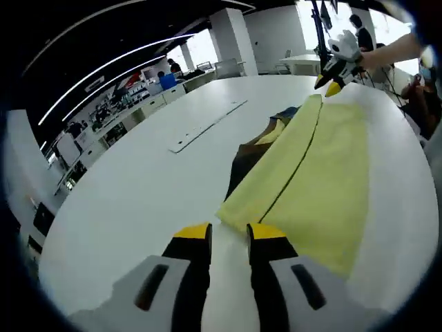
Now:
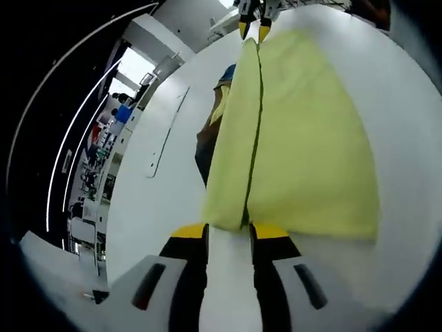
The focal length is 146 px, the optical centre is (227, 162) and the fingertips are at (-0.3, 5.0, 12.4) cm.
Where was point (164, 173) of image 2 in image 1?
[190, 157]
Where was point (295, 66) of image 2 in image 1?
[343, 136]
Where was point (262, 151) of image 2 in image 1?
[291, 187]
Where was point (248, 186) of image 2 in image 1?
[270, 207]
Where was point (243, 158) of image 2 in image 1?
[275, 185]
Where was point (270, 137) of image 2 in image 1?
[302, 180]
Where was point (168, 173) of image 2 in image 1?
[195, 159]
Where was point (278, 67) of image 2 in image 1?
[330, 131]
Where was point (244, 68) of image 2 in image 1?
[302, 116]
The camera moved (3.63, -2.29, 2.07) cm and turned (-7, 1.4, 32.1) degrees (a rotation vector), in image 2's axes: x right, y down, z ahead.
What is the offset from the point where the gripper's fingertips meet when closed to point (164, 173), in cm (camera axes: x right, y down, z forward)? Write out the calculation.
Match in image 1: (190, 157)
Lens distortion: too large to triangulate
Depth ≈ 26.5 cm
Right of the camera ≈ -12.4 cm
Down from the camera ≈ 2.1 cm
From the fingertips = (right, down, depth) − fingertips = (-12.4, 2.1, 26.5) − (-0.3, 5.0, 12.4) = (-12.1, -2.9, 14.1) cm
Between the fingers? no
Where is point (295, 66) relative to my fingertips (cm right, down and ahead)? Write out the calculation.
Match in image 1: (343, 136)
Lens distortion: too large to triangulate
Depth ≈ 16.1 cm
Right of the camera ≈ 10.0 cm
Down from the camera ≈ -14.1 cm
From the fingertips = (right, down, depth) − fingertips = (10.0, -14.1, 16.1) − (-0.3, 5.0, 12.4) = (10.3, -19.1, 3.7) cm
Between the fingers? no
